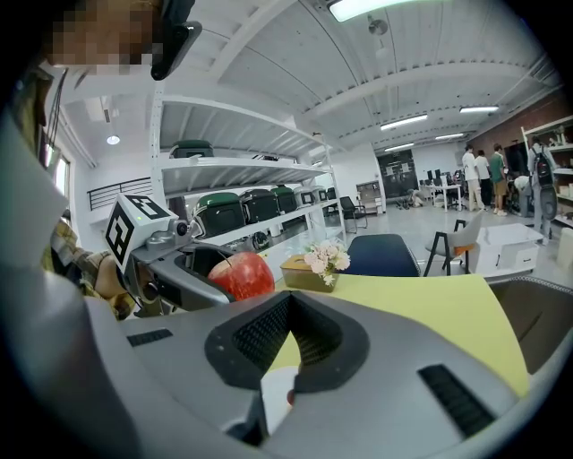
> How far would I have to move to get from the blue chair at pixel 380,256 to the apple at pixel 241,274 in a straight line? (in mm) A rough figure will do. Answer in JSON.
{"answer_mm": 760}
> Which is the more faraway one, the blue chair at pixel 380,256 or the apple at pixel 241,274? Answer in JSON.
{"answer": "blue chair"}
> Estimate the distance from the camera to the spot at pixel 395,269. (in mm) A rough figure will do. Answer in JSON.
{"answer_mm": 568}
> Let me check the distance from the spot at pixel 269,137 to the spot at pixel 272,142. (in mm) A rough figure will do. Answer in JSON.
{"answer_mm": 152}
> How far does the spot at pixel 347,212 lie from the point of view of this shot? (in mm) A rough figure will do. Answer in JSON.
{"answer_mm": 3418}
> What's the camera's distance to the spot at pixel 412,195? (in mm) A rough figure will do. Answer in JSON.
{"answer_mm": 3960}
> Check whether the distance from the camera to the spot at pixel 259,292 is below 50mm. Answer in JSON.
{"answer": false}
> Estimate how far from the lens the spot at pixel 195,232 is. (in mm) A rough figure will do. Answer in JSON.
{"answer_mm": 693}
